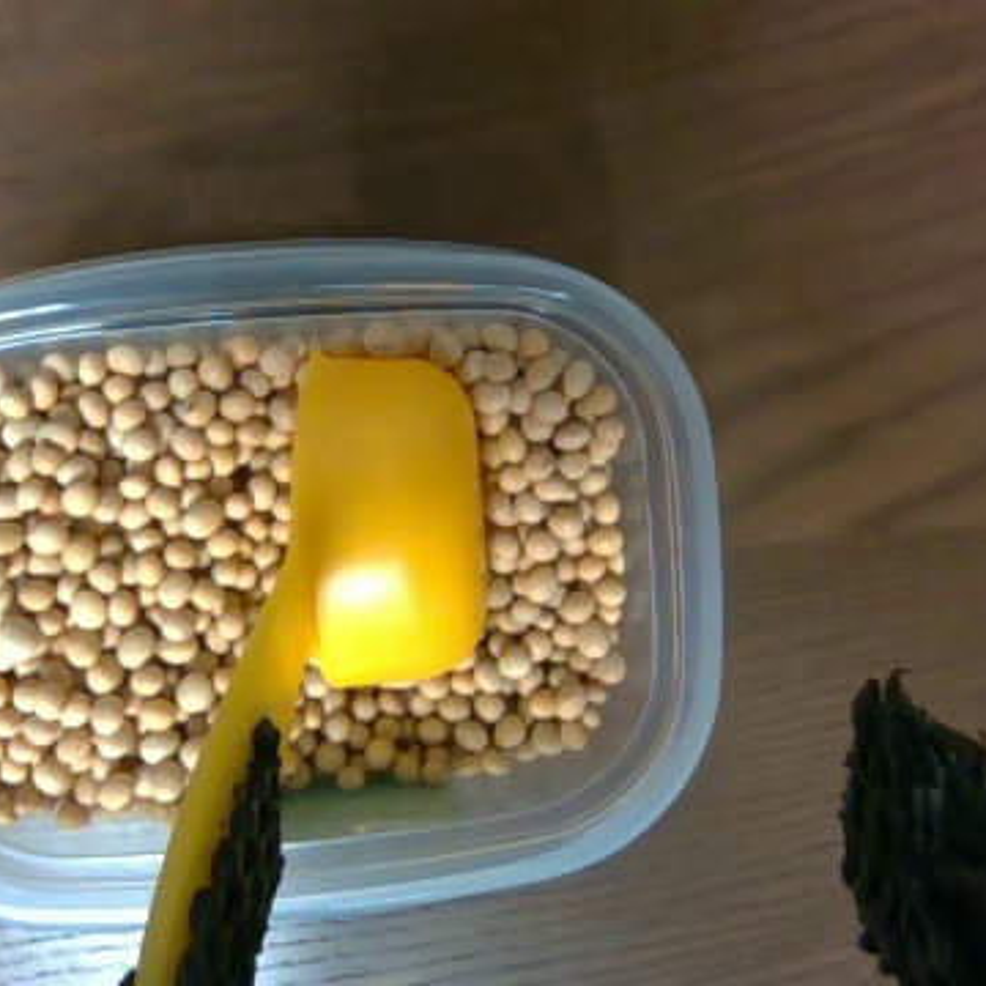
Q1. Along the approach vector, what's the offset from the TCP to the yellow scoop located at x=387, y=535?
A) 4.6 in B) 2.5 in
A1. B

